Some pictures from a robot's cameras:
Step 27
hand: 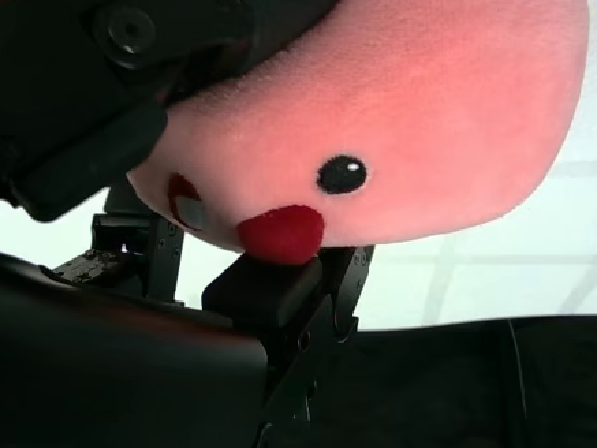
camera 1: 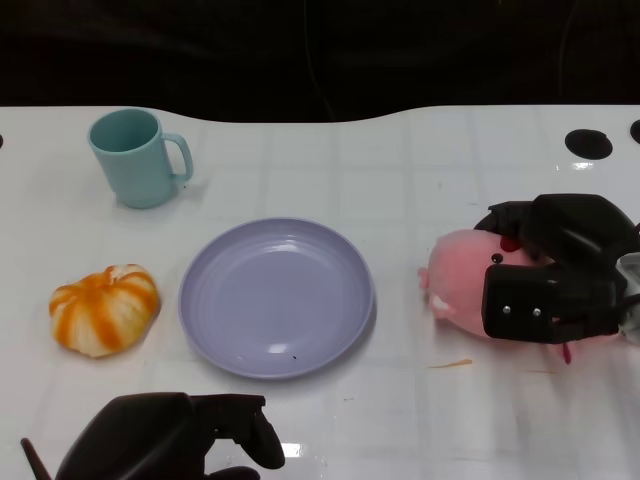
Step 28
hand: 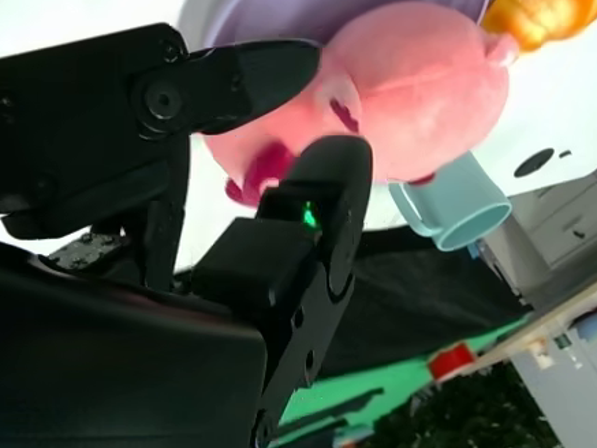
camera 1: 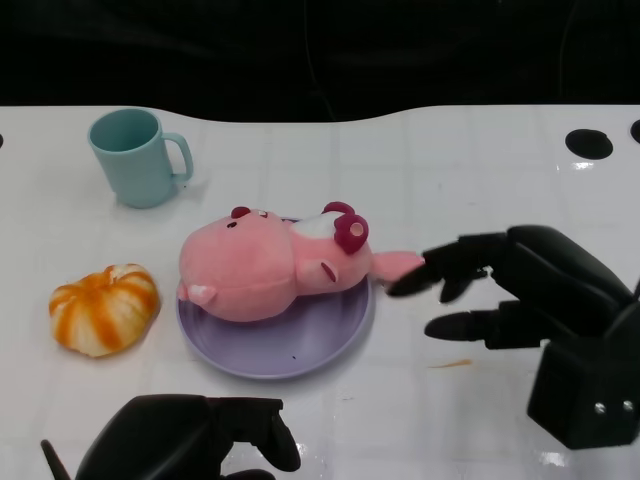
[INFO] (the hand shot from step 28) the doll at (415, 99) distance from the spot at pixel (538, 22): 14.8 centimeters
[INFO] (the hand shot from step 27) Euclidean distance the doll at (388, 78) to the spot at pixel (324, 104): 1.2 centimeters
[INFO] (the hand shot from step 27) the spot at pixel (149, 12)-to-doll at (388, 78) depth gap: 2.2 centimeters
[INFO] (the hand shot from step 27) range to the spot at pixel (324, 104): 9.3 centimeters
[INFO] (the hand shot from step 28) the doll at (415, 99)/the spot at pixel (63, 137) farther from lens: the doll at (415, 99)
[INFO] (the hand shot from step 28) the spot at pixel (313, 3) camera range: 31.1 centimeters
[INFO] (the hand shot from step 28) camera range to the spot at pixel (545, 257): 209.4 centimeters
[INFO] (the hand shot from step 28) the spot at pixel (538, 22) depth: 36.0 centimeters
